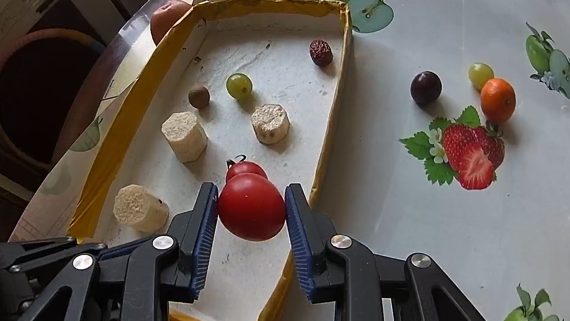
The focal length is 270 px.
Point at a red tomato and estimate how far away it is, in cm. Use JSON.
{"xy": [251, 206], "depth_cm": 11.1}
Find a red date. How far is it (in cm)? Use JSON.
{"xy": [321, 52], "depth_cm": 23.5}
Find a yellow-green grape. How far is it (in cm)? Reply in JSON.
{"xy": [480, 75], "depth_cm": 17.0}
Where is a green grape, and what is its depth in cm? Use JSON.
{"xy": [239, 86], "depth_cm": 24.7}
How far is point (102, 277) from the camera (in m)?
0.064
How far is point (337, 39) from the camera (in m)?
0.259
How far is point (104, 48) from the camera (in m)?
1.140
